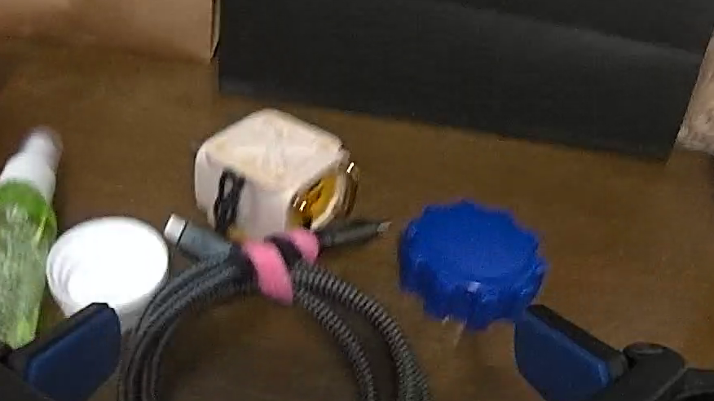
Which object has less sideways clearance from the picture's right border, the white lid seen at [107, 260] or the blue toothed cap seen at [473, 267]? the blue toothed cap
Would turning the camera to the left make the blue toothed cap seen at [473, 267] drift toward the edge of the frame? yes
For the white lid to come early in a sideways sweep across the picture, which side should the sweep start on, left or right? left
